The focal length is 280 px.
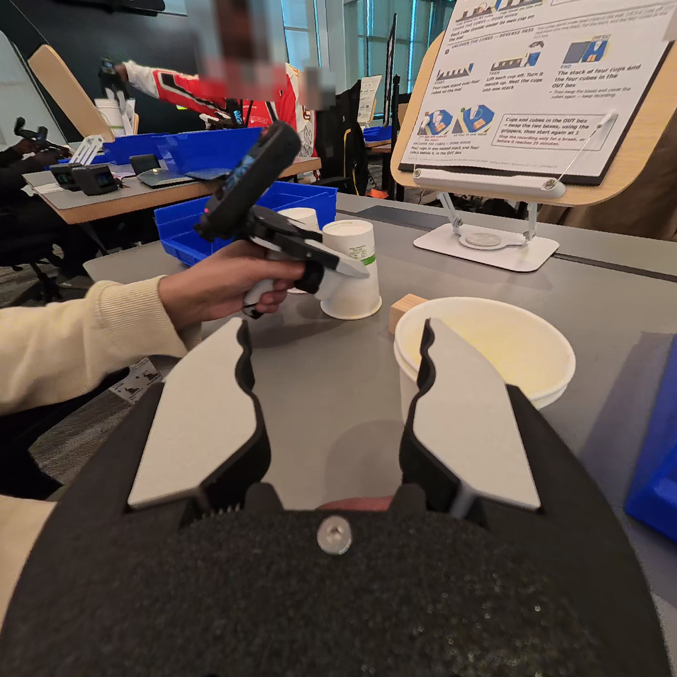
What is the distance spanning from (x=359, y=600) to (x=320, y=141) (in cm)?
194.1

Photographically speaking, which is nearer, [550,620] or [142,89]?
[550,620]

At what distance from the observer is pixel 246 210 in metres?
0.272

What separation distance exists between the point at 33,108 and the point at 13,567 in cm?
505.1

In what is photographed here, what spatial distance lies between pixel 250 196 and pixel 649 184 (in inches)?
62.00

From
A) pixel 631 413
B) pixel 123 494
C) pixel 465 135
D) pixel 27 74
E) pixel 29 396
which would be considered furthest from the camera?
pixel 27 74

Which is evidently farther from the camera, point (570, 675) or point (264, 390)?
point (264, 390)

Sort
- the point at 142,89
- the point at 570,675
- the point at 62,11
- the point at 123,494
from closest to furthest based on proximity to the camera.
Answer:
1. the point at 570,675
2. the point at 123,494
3. the point at 142,89
4. the point at 62,11

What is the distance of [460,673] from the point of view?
0.119ft

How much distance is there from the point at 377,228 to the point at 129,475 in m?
0.692

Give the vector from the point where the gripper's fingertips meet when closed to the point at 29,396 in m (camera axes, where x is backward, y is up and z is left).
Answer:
(-0.153, -0.070, 0.323)

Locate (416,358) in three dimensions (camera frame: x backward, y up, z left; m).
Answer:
(-0.164, -0.011, -0.045)

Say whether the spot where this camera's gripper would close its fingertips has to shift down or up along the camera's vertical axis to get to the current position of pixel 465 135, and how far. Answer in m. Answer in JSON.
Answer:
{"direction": "up", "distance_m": 0.296}

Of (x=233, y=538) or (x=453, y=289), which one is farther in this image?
(x=453, y=289)

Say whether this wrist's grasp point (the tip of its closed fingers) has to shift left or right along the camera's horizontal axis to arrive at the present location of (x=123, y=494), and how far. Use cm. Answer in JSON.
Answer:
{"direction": "left", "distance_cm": 4.4}

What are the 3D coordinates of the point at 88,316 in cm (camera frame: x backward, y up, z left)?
(-28.1, 2.2, 24.7)

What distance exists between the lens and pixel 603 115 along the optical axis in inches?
13.27

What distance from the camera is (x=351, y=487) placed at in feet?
0.700

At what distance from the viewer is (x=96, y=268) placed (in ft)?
1.933

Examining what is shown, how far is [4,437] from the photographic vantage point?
12.28 inches

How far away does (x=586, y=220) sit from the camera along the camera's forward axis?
3.935 ft

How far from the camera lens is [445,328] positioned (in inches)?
4.51

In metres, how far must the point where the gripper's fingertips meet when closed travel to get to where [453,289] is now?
0.341

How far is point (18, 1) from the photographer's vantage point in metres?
2.280

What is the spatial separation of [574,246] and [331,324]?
48.0 cm

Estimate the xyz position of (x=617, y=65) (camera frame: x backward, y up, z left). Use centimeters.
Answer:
(-32.8, 31.5, -32.2)

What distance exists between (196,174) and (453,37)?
646 mm
